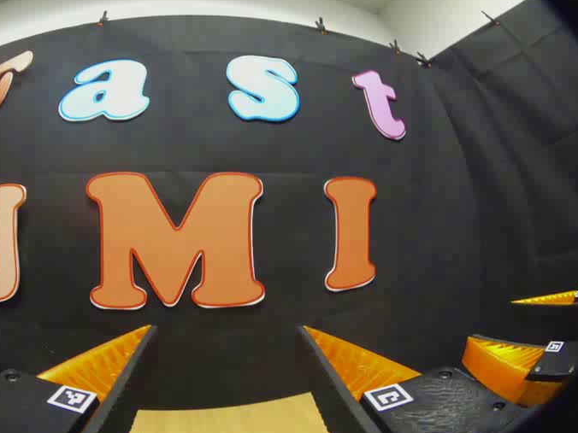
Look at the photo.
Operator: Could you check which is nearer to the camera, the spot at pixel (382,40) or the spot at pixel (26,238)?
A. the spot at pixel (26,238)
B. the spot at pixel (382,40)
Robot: A
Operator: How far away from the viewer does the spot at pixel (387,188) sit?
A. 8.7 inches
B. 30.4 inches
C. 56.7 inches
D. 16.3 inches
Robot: B
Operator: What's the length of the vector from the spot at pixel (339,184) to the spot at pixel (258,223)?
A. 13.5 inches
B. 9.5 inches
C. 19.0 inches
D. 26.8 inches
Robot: B
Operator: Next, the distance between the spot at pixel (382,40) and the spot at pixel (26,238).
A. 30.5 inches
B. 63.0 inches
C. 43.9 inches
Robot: B
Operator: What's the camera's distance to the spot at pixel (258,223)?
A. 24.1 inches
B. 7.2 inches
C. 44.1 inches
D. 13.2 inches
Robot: A
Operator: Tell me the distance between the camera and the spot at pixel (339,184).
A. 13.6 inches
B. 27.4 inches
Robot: B
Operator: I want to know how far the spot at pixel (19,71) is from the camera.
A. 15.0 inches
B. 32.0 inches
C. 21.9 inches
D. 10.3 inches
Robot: A
